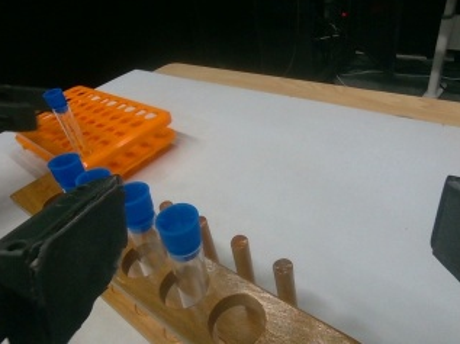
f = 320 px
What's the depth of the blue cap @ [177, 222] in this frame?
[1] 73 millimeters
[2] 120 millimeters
[2] 120 millimeters
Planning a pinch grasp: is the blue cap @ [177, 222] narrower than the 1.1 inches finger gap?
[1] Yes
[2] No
[1] Yes
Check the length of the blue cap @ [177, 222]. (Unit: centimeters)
2.1 centimeters.
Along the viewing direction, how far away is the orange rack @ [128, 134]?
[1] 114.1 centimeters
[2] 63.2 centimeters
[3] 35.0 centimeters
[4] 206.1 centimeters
[3] 35.0 centimeters
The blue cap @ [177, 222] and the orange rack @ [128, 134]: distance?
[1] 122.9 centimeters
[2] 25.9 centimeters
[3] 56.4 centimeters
[2] 25.9 centimeters
